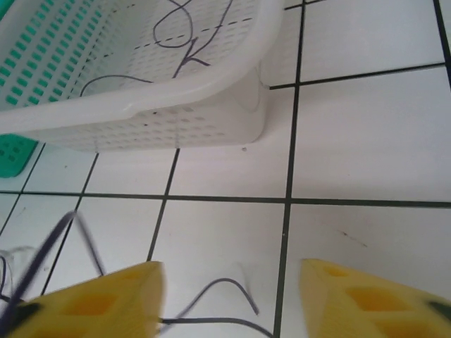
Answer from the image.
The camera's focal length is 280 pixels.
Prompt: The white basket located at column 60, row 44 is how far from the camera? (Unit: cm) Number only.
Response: 28.5

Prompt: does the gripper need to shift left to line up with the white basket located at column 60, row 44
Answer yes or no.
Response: yes

